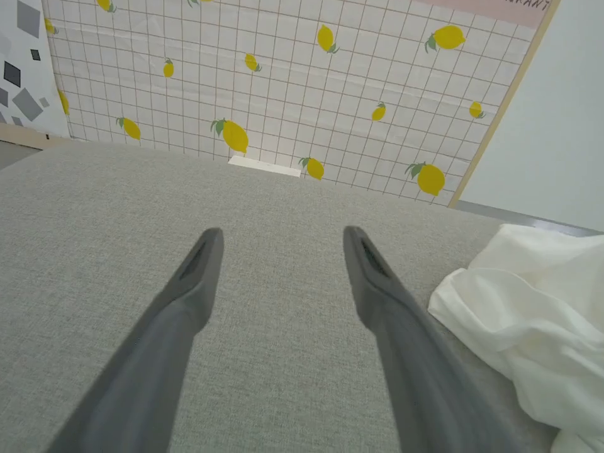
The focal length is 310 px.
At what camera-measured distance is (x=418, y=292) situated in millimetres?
271

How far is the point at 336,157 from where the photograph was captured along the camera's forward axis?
910 mm

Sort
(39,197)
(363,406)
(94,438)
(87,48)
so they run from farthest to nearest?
(87,48) → (39,197) → (363,406) → (94,438)

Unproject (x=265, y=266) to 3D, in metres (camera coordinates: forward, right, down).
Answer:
(0.259, -0.031, 0.034)

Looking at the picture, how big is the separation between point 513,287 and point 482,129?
75.8 centimetres

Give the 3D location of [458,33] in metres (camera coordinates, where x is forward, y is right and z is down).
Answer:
(0.716, 0.360, -0.447)

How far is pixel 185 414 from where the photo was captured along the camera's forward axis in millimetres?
163

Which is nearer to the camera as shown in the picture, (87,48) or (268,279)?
(268,279)

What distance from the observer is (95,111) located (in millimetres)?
883

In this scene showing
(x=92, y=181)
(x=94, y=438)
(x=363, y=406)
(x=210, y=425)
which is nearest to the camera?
(x=94, y=438)

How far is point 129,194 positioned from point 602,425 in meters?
0.391

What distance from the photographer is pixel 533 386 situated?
0.631ft

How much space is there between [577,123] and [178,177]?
46.17 inches

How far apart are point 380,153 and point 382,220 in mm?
581

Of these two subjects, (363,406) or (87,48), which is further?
(87,48)

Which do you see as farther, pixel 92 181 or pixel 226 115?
pixel 226 115

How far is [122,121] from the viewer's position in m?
0.897

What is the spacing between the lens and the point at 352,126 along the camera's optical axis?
85.4cm

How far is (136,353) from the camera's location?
2.44 inches

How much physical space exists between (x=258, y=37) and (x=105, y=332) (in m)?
0.782

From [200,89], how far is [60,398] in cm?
84.3

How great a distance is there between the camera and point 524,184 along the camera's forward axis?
3.557ft

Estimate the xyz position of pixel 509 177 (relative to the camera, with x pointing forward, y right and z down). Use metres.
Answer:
(1.076, 0.692, -0.164)
